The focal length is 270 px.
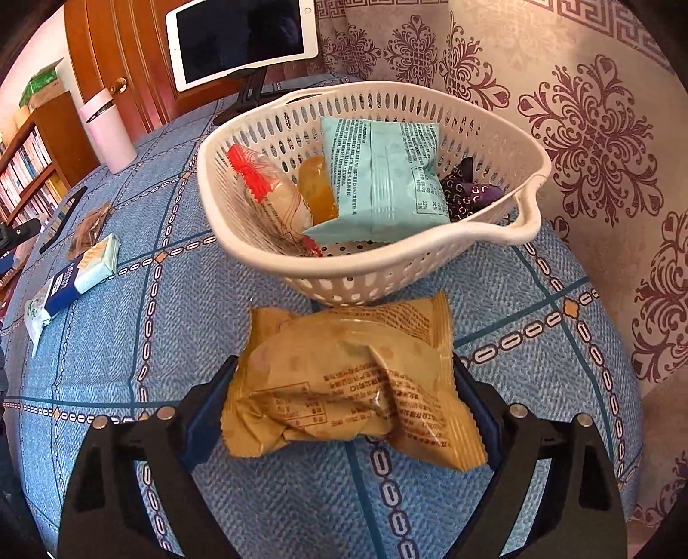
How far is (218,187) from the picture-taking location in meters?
0.101

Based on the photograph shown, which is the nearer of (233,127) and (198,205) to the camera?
(233,127)

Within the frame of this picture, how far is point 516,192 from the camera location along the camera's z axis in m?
0.078

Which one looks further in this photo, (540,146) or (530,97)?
(530,97)

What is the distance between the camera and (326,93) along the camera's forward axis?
0.160m

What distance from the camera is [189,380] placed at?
0.388ft

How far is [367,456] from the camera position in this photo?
0.095 metres

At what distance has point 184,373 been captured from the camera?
0.120 m

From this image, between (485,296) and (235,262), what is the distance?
0.152 meters

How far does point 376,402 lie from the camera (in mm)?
74

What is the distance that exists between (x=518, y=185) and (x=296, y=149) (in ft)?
0.498

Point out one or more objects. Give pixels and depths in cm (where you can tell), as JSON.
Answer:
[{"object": "white perforated basket", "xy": [379, 244]}, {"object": "mint-green packet", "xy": [383, 176], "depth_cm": 11.7}, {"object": "tan crinkled snack packet", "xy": [353, 383], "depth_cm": 7.5}, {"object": "red-ended packet", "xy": [269, 188], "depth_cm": 10.2}, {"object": "purple packet", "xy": [469, 193], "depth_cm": 13.6}, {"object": "patterned wall", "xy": [602, 128]}]

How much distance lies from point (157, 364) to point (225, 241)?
111 mm

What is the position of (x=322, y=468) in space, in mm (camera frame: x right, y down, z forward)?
(-8, 79, 93)

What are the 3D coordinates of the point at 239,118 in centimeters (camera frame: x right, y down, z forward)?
(-6.9, -11.1, 14.2)

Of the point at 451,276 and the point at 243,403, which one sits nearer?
the point at 243,403

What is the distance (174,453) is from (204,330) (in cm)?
9.6

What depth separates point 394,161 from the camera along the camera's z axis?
123 millimetres
